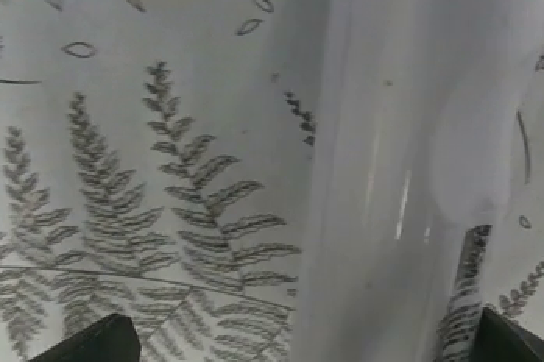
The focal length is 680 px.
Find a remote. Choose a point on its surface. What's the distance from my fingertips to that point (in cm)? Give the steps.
Where the fingertips would meet: at (301, 329), depth ≈ 14.9 cm
Remote: at (402, 178), depth ≈ 13.0 cm
Forward = object depth - fingertip depth = 13.0 - 14.9 = -1.9 cm
Right of the fingertips ≈ 2.0 cm
Down from the fingertips ≈ -3.1 cm
Distance = √(forward² + right² + down²) = √((-1.9)² + 2.0² + (-3.1)²) = 4.1 cm
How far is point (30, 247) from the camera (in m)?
0.162
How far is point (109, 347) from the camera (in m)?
0.129
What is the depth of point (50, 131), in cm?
15.0
